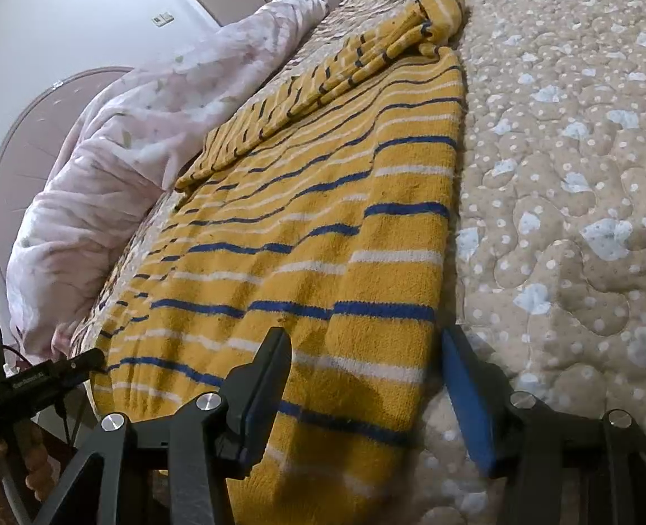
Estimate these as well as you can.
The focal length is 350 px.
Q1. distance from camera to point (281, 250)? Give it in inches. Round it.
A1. 7 in

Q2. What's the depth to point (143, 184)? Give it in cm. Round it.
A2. 71 cm

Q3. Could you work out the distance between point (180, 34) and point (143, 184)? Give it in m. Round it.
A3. 1.76 m

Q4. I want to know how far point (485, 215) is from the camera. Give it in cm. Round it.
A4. 13 cm

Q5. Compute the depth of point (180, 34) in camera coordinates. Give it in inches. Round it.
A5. 70 in

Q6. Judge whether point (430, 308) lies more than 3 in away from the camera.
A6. Yes

